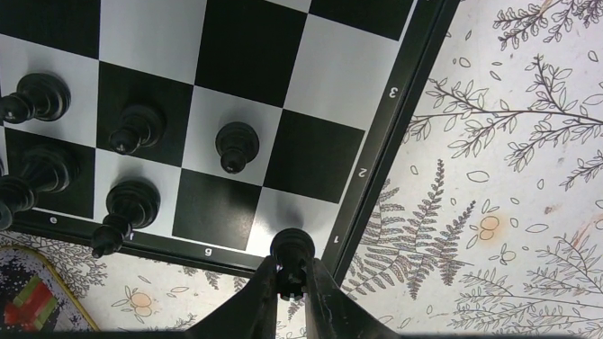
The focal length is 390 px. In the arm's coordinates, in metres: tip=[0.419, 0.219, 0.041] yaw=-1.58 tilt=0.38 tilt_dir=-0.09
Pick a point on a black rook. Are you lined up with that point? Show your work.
Black rook: at (292, 252)
Spot straight below the gripper: (292, 238)
Offset right in the image ≈ 0.000 m
Offset up in the image ≈ 0.005 m (measured in the arm's xy plane; from this camera angle, the point appears below the landing spot)
Image right, in the arm's axes = (cos(yaw), sin(yaw)) = (cos(-1.58), sin(-1.58)) = (-0.009, -1.000)
Image up, in the arm's axes = (-sin(yaw), cos(yaw)) = (1.000, -0.009)
Move = offset right × image right + offset up × image up = 0.000 × (-0.009, -1.000) + 0.005 × (1.000, -0.009) = (0.005, 0.000) m
New position = tip + move = (0.419, 0.219) + (0.005, 0.000) = (0.424, 0.219) m
Length of the move = √(0.005² + 0.000²) = 0.005 m
Lined up (within 0.02 m)? 0.005 < 0.02, so yes
